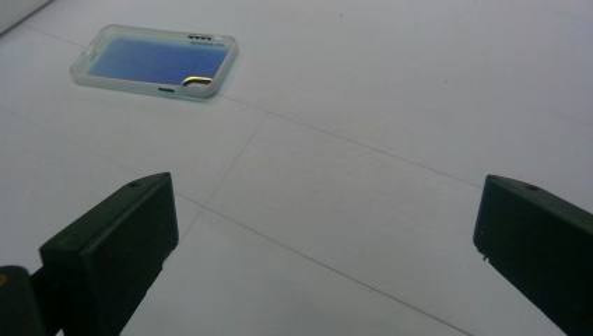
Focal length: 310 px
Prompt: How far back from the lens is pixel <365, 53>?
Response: Approx. 28.0 centimetres.

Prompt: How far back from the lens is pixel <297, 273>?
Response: Approx. 18.6 centimetres.

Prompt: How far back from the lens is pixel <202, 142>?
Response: Approx. 24.0 centimetres.

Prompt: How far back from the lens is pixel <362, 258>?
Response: Approx. 18.8 centimetres.

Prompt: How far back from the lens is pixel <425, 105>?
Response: Approx. 24.5 centimetres.

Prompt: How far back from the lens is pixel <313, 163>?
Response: Approx. 22.4 centimetres.

